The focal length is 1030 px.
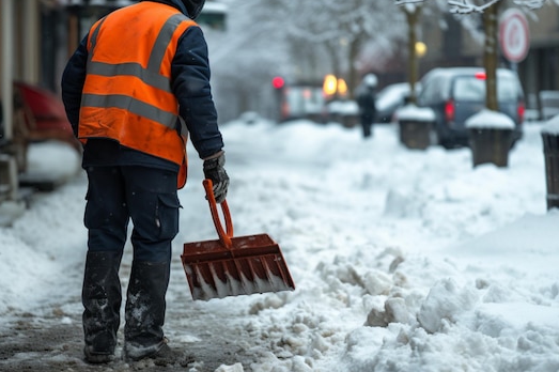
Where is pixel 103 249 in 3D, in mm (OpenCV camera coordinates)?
(-840, 303, 4912)

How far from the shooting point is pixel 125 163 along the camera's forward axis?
15.7 feet

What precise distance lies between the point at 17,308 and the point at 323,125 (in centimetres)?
3639

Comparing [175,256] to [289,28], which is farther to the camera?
[289,28]

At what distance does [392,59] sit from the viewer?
52860 millimetres

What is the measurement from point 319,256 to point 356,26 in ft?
75.7

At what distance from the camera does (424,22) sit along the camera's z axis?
1468 inches

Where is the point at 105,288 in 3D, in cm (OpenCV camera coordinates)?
(-83, 49, 491)

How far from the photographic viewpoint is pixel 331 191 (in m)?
14.8

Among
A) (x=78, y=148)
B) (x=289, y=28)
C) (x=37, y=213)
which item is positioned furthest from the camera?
(x=289, y=28)

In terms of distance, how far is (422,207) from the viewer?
35.2 ft

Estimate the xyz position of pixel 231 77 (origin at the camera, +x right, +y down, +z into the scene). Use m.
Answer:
(-3.07, -6.92, 65.86)

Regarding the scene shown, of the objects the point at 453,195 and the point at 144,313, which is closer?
the point at 144,313

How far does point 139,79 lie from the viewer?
4749 millimetres

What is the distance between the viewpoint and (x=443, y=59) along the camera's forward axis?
159 feet

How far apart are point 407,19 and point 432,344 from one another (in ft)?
60.7

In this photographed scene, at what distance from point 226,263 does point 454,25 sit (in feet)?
140

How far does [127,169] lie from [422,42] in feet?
154

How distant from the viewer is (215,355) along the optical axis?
514 centimetres

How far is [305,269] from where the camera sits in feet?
24.3

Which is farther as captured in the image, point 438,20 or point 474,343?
point 438,20

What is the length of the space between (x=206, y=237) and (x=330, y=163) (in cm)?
1222

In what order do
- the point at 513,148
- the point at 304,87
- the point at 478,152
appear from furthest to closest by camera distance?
the point at 304,87, the point at 513,148, the point at 478,152
